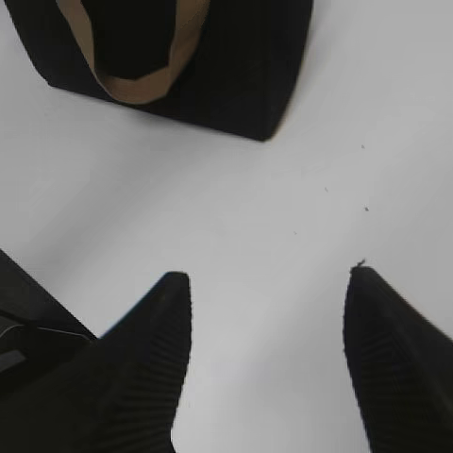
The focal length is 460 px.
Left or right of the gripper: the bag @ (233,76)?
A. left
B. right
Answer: A. left
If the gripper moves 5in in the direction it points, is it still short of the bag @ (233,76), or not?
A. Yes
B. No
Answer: A. Yes
